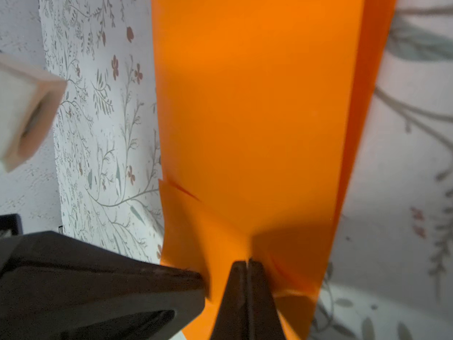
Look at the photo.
The horizontal and vertical correction to target the orange paper seen at <273, 2> is 1 cm to the right and 9 cm up.
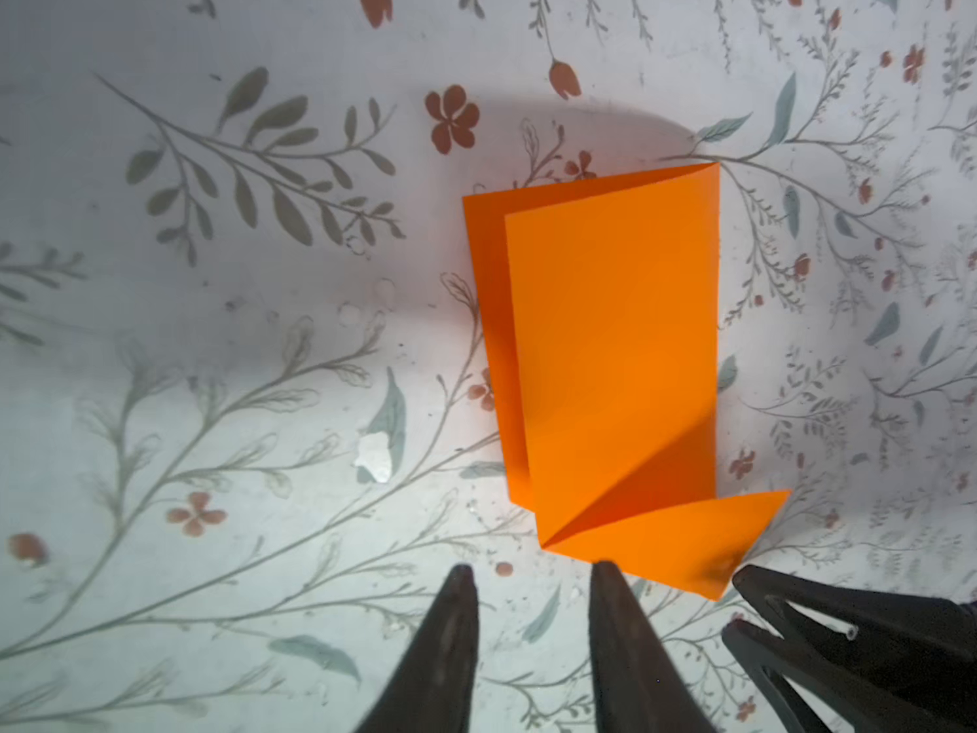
The horizontal and vertical correction to target the orange paper seen at <594, 256> is 2 cm to the right and 5 cm up.
